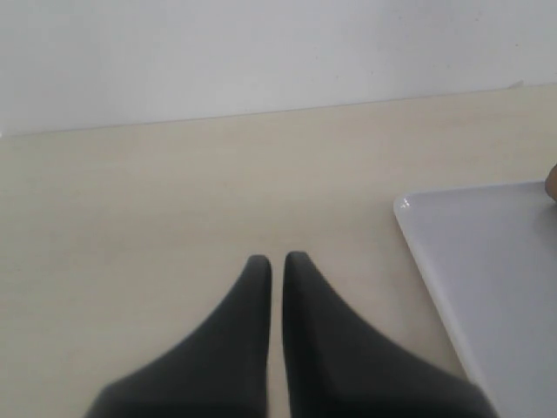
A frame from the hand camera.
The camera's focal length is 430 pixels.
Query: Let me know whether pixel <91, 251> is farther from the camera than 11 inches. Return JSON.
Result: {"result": true}
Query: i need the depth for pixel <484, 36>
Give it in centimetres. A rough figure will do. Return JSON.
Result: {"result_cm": 60}
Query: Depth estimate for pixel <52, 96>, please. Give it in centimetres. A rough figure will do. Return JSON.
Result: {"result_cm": 63}
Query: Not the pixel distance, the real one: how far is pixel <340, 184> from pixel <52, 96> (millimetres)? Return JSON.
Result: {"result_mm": 443}
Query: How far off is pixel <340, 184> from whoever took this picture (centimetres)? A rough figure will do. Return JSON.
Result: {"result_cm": 48}
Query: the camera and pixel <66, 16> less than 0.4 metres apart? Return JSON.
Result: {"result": false}
